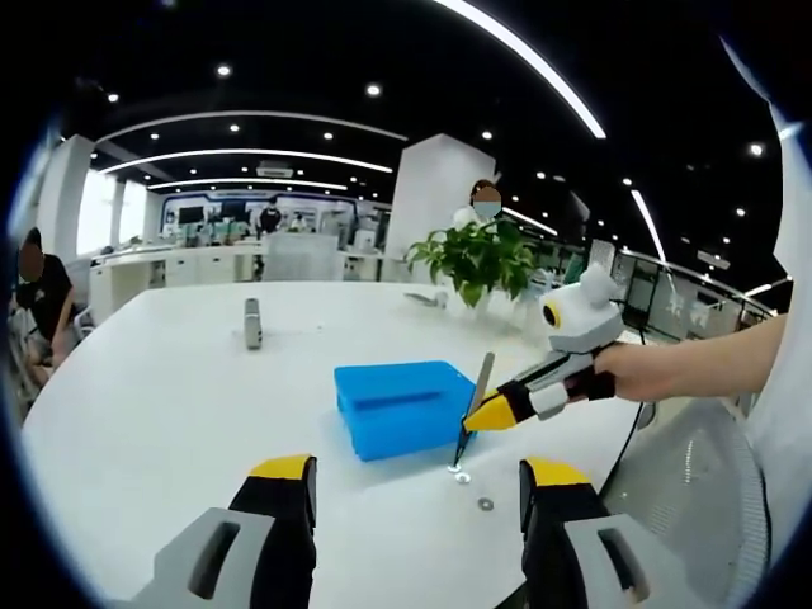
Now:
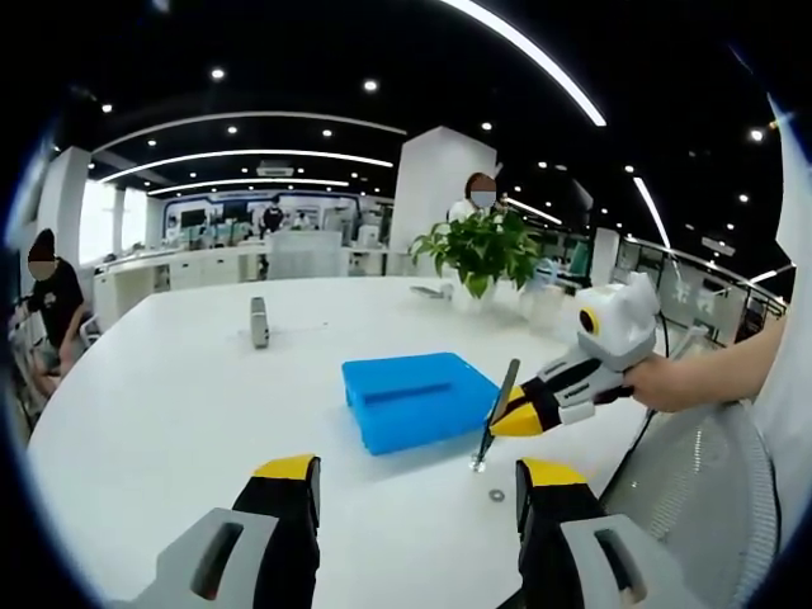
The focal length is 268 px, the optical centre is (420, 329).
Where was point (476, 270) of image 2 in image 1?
[471, 279]
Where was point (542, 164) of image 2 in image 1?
[540, 174]
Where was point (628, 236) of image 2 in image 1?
[624, 248]
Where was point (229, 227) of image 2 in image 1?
[226, 226]
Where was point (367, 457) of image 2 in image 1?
[357, 463]
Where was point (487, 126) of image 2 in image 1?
[488, 135]
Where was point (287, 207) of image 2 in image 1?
[285, 208]
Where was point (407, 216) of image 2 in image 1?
[404, 222]
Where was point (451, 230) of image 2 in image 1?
[447, 238]
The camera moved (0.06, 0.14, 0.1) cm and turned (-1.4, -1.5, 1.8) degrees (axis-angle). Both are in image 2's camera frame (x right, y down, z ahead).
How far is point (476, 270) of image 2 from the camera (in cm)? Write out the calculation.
In image 1: (471, 279)
Lens distortion: small
With the camera's turn undone = (471, 279) rotated by (1.4, 1.5, -1.8) degrees = (477, 270)
Disparity in x = 477 − 476 = 1 px, too small to triangulate
Estimated depth ≈ 73.3 cm
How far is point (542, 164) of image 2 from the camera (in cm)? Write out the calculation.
In image 1: (540, 174)
Lens distortion: too large to triangulate
Estimated depth ≈ 314.2 cm
